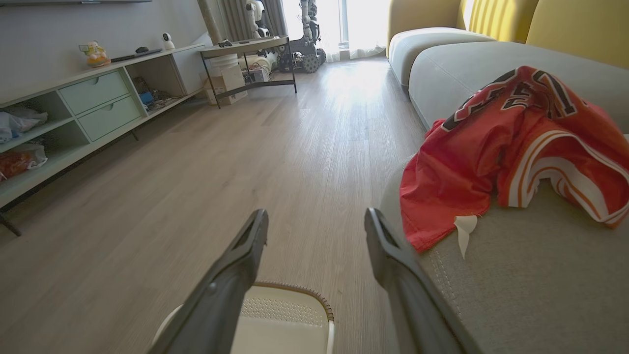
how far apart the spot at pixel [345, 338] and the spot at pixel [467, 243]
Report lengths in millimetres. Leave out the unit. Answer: 394
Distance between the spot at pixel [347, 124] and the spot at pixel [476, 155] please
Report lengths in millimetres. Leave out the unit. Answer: 1326
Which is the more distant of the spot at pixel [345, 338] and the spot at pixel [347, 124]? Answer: spot at pixel [347, 124]
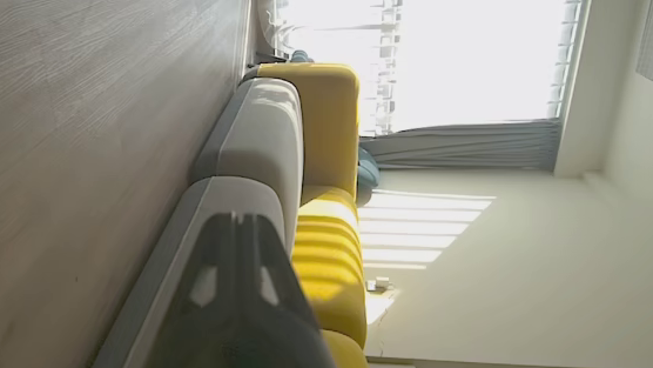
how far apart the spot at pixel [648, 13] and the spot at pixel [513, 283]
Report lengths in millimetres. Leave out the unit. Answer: 2181
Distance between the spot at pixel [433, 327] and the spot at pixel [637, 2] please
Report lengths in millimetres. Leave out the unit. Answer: 2803
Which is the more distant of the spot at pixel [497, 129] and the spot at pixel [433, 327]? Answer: spot at pixel [497, 129]
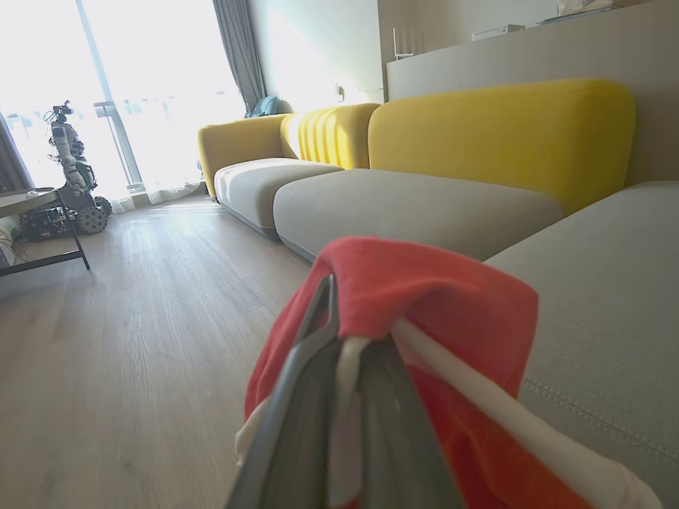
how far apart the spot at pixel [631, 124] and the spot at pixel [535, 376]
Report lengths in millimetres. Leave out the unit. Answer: 1128
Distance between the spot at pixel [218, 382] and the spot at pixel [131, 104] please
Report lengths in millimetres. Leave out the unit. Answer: 3434
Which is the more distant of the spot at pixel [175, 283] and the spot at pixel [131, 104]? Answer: spot at pixel [131, 104]
